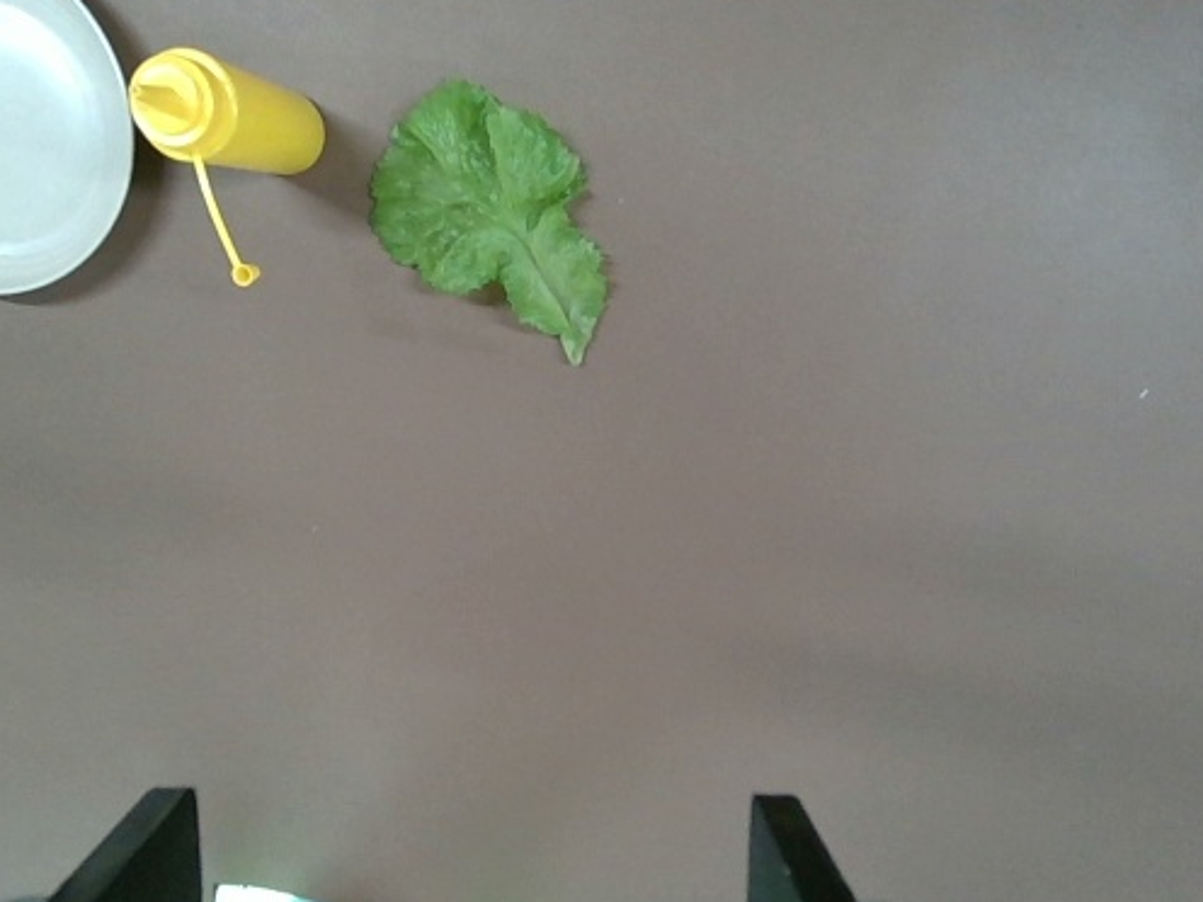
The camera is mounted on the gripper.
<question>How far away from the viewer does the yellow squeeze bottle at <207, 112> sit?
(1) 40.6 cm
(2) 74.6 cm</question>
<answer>(1) 40.6 cm</answer>
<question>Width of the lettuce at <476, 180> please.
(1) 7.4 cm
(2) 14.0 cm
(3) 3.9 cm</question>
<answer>(2) 14.0 cm</answer>
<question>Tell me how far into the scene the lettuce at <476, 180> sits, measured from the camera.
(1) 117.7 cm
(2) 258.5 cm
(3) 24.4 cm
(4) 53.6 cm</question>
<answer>(4) 53.6 cm</answer>
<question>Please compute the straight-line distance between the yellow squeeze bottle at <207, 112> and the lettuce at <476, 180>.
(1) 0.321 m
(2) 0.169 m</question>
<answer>(2) 0.169 m</answer>
